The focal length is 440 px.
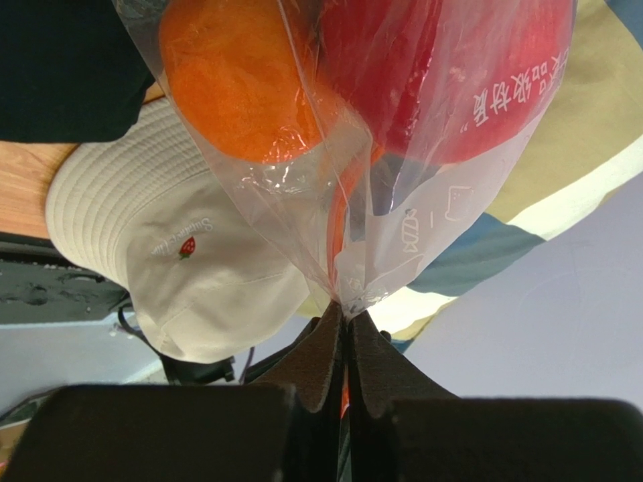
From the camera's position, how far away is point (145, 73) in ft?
0.798

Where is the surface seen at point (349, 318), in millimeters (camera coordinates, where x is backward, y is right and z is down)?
(-117, 8, 21)

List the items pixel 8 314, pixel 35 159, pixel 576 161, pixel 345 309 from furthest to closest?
pixel 8 314 > pixel 576 161 > pixel 35 159 > pixel 345 309

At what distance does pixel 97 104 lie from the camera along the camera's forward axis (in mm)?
251

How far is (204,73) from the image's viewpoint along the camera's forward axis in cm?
15.3

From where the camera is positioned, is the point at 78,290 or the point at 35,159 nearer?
the point at 35,159

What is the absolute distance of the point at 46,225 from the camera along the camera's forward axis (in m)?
0.378

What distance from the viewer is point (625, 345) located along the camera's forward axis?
684 mm

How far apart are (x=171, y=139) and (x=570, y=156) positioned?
1.184ft

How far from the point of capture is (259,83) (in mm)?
149

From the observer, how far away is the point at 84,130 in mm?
269

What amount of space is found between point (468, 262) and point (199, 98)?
0.465 meters

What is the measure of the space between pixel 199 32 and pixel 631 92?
0.382 meters

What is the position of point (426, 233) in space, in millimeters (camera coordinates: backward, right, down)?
(-133, 33, -2)

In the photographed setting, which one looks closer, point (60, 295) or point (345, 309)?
point (345, 309)

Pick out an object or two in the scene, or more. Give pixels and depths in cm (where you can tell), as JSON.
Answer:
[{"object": "red apple", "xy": [448, 70]}, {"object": "orange fruit", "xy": [236, 80], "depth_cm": 15.1}]

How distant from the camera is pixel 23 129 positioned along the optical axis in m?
0.254

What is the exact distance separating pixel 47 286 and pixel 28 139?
0.839 ft
